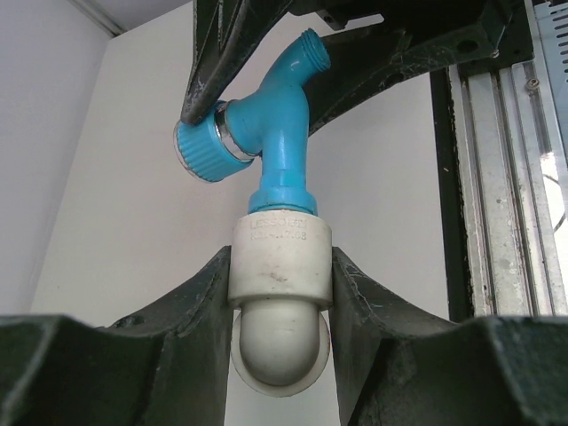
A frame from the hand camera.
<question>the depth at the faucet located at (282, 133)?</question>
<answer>0.135 metres</answer>
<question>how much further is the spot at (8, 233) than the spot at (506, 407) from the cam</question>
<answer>0.580 metres</answer>
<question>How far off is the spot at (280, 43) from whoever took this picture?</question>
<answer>0.540 metres</answer>
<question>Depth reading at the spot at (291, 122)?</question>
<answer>0.137 metres</answer>
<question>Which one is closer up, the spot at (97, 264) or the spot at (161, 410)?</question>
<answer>The spot at (161, 410)</answer>
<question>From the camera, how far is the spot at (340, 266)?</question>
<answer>0.120 metres</answer>
